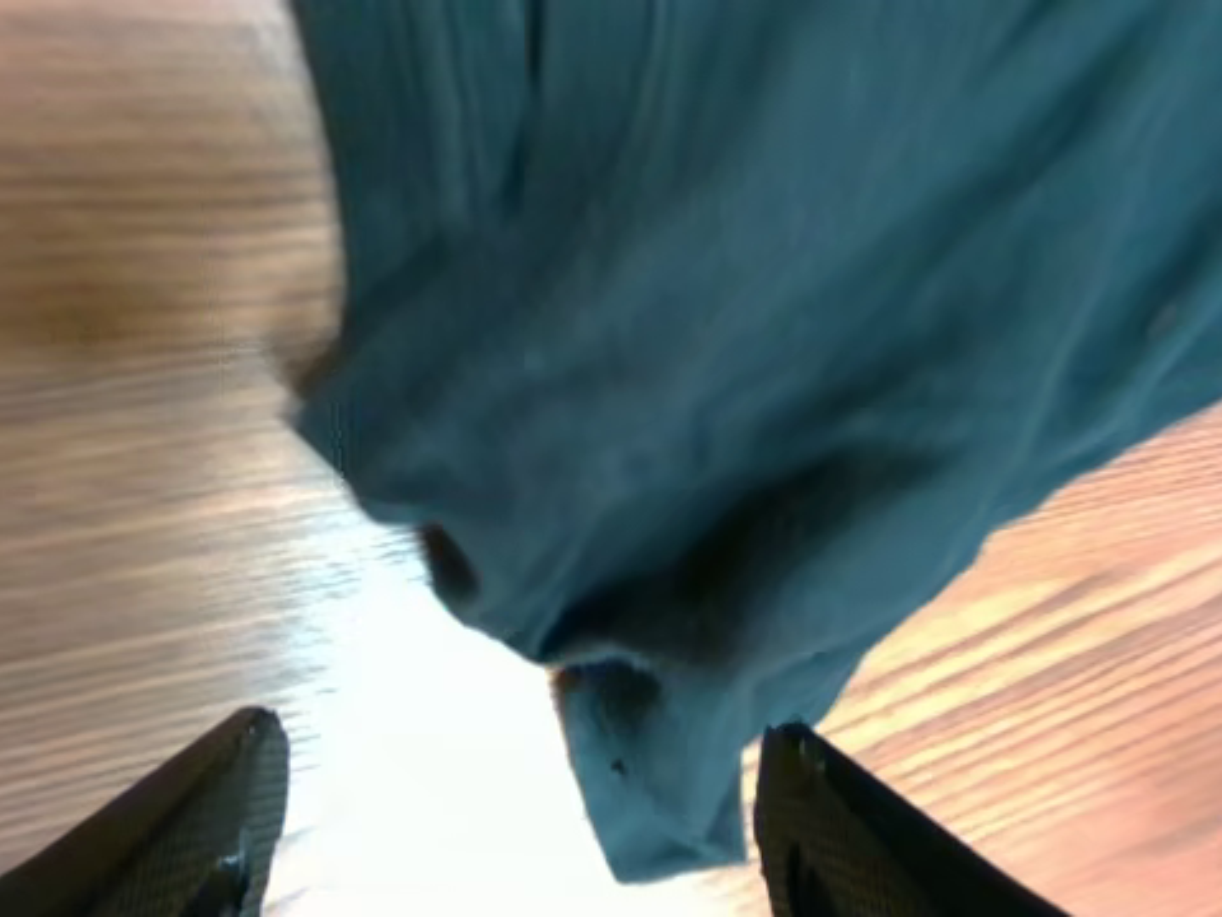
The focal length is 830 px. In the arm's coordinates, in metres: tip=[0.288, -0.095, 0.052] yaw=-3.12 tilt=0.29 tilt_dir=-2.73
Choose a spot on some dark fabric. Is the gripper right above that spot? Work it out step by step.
Dark fabric: pixel (810, 263)
Spot straight below the gripper: (429, 526)
Gap right in the picture ≈ 0.075 m
Gap up in the picture ≈ 0.046 m
Picture right, in the arm's axes = (cos(yaw), sin(yaw)) = (cos(-3.12), sin(-3.12)) = (-1.000, -0.022)
Picture up, in the arm's axes = (-sin(yaw), cos(yaw)) = (0.022, -1.000)
Move = gap right × picture right + gap up × picture up = 0.075 × (-1.000, -0.022) + 0.046 × (0.022, -1.000) = (-0.074, -0.048) m
Target = tip + move = (0.288, -0.095) + (-0.074, -0.048) = (0.214, -0.143) m
Distance to move = √((-0.074)² + (-0.048)²) = 0.088 m
Lined up (within 0.02 m)? 0.088 ≥ 0.02, so no
